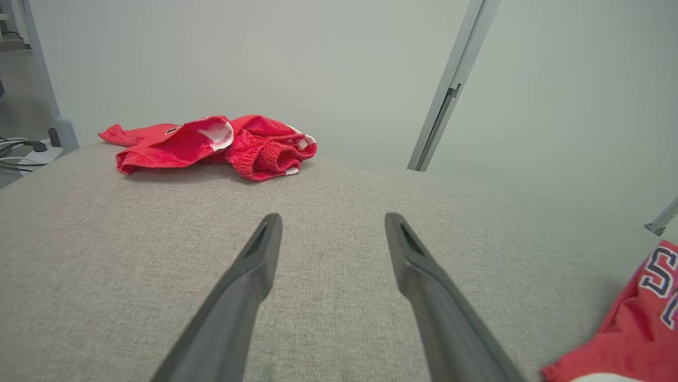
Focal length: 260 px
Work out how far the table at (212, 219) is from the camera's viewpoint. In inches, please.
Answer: 9.9 inches
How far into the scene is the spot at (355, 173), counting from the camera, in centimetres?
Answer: 40.8 centimetres
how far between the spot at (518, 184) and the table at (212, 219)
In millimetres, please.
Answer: 949 millimetres
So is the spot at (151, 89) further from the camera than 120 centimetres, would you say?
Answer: No
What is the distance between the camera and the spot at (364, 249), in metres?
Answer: 0.255 metres
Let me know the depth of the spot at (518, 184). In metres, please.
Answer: 0.861 metres
